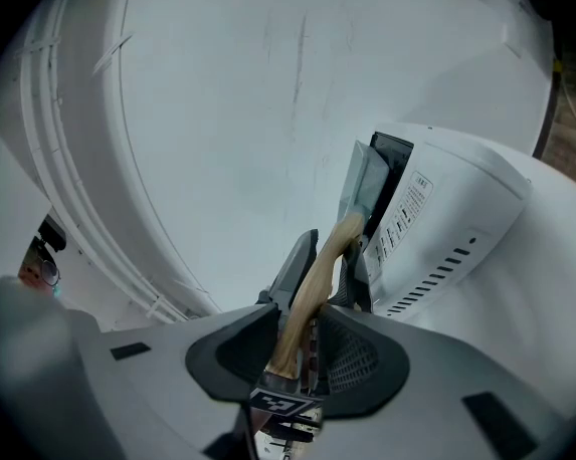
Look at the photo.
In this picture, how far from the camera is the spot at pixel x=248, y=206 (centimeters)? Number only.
71.9

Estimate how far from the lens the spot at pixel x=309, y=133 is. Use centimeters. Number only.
45.1

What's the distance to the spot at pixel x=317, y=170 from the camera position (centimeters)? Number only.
52.2

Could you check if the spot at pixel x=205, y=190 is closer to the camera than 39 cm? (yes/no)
no

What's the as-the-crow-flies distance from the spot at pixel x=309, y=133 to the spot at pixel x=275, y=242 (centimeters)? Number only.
55.5

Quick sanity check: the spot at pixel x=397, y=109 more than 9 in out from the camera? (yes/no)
yes

